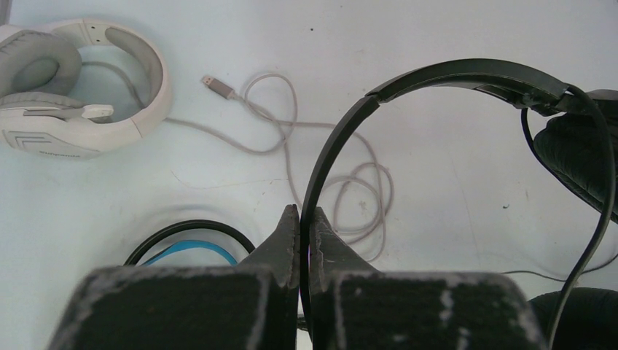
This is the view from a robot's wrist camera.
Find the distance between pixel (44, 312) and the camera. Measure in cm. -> 37
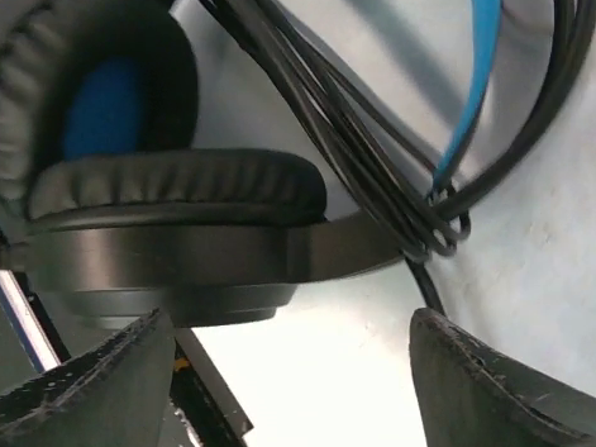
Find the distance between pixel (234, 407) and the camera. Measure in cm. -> 24
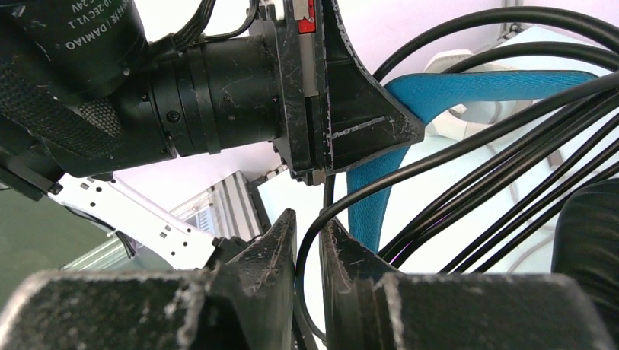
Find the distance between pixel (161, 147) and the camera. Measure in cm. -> 16
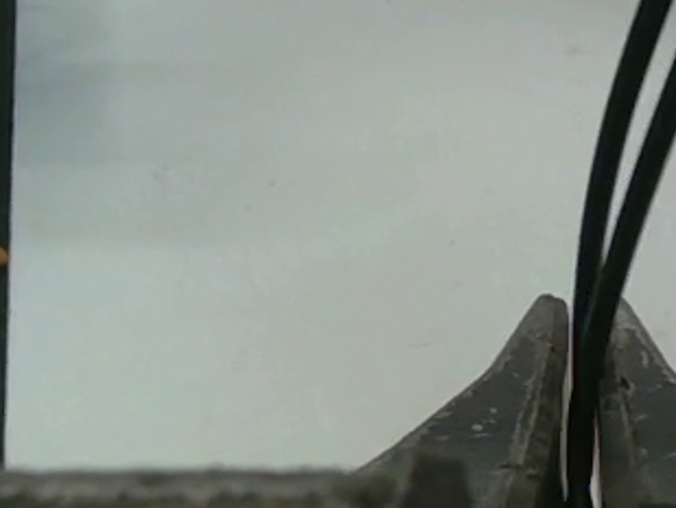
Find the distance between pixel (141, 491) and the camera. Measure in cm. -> 4
